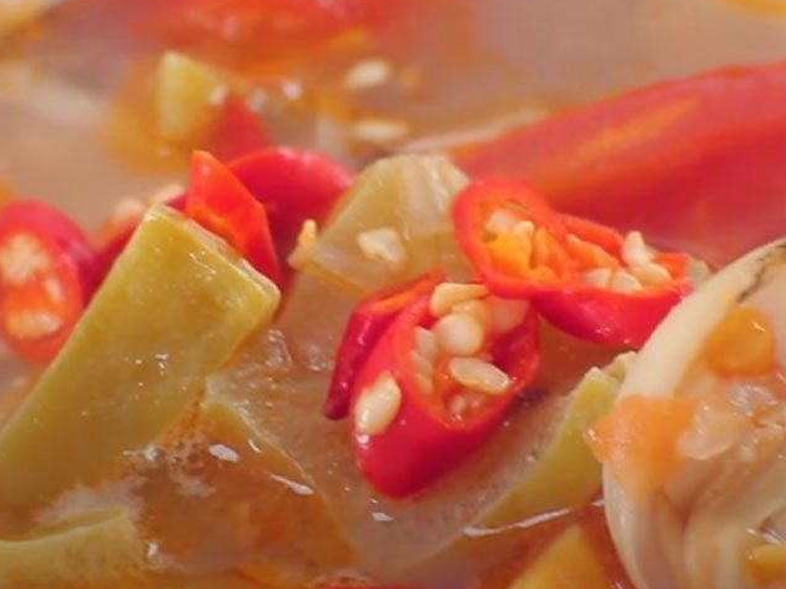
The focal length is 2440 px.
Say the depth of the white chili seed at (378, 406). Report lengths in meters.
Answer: I'd say 0.168 meters.
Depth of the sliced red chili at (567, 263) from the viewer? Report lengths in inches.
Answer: The camera is 7.0 inches from the sliced red chili at (567, 263).
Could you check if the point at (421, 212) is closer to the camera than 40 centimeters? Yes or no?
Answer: yes
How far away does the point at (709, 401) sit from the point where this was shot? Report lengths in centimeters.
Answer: Approximately 16.0 centimeters.
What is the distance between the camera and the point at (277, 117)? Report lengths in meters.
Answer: 0.224 meters from the camera.
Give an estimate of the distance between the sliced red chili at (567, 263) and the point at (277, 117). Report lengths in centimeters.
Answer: Roughly 5.3 centimeters.
